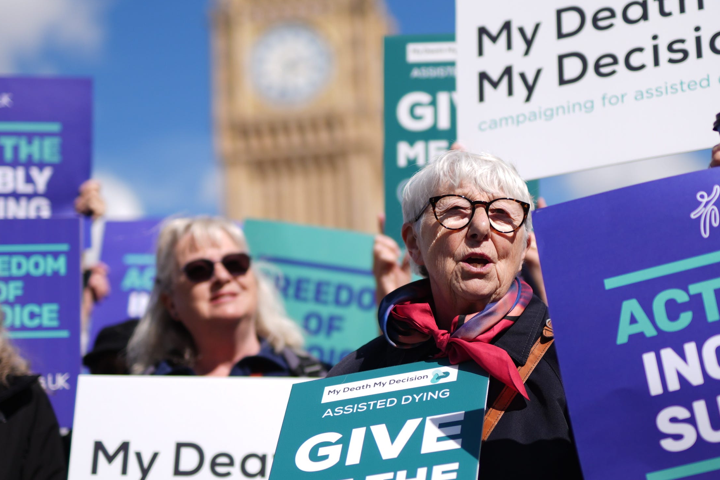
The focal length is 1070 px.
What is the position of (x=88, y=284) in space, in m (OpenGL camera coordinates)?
(-1.15, -0.19, -4.57)

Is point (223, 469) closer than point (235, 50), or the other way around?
point (223, 469)

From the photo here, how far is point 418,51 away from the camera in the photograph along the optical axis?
460 centimetres

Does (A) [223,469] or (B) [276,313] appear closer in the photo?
(A) [223,469]

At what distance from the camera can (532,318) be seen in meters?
2.07

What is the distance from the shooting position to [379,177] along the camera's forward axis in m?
43.7

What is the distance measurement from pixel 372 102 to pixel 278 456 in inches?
1622

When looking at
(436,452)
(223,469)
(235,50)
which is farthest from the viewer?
(235,50)

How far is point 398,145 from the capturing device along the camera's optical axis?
447 cm

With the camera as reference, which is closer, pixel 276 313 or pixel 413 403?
pixel 413 403

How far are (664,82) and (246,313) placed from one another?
1530 millimetres

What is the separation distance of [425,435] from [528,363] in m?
0.25

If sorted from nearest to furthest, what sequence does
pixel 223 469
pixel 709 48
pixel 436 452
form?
pixel 436 452 < pixel 223 469 < pixel 709 48

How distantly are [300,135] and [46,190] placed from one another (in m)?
38.0

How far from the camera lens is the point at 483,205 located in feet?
6.98

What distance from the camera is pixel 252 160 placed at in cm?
4228

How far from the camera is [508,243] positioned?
6.98 ft

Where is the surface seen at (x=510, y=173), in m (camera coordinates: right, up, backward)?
(0.31, 0.14, -2.21)

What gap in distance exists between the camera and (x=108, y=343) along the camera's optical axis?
161 inches

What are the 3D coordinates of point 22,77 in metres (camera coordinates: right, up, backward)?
(-1.35, 0.65, -4.36)

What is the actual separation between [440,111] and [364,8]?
38.2 meters

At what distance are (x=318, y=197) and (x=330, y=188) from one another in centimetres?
64

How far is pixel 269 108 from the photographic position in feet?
138
